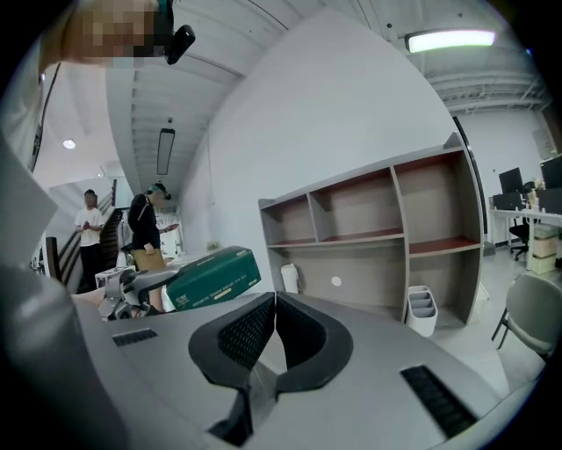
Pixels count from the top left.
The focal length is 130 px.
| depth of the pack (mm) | 200 |
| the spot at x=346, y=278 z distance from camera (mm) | 560 |
